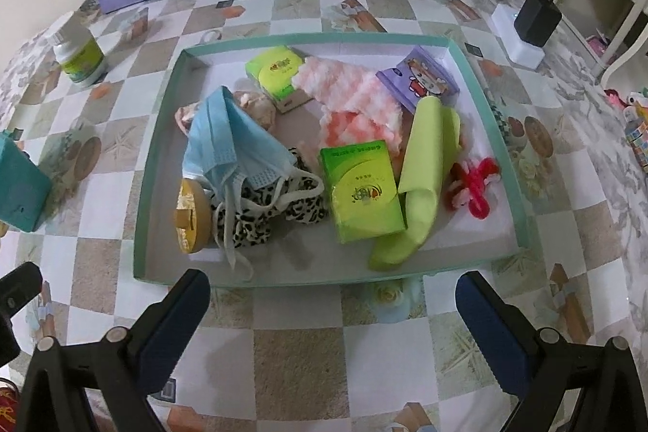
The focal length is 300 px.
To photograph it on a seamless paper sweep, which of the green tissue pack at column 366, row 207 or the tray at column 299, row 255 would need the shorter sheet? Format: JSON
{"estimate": "the green tissue pack"}

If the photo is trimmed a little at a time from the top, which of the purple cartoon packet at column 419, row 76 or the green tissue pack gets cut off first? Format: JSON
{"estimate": "the purple cartoon packet"}

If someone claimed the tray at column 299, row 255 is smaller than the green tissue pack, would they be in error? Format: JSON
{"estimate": "yes"}

